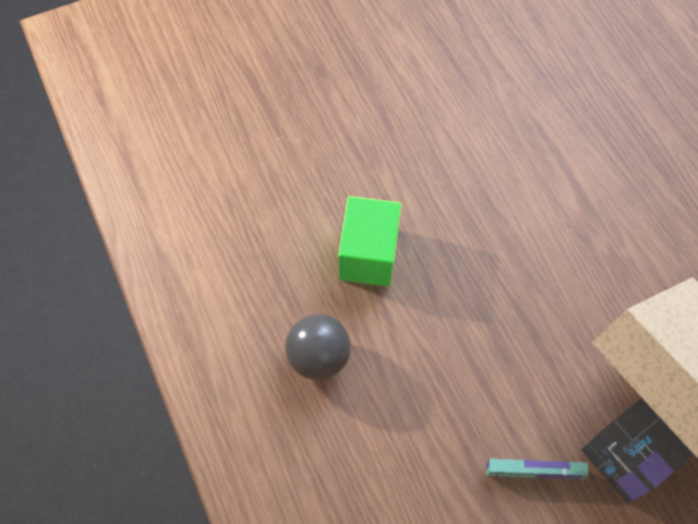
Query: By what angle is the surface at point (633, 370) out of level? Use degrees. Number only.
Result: 48
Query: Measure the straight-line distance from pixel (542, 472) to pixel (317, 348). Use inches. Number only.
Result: 7.1
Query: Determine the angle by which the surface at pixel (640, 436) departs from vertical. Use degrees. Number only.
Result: 90
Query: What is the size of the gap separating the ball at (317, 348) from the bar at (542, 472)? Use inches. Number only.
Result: 4.8
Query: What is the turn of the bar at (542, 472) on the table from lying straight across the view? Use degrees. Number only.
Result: 2
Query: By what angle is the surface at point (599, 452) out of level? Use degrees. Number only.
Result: 90
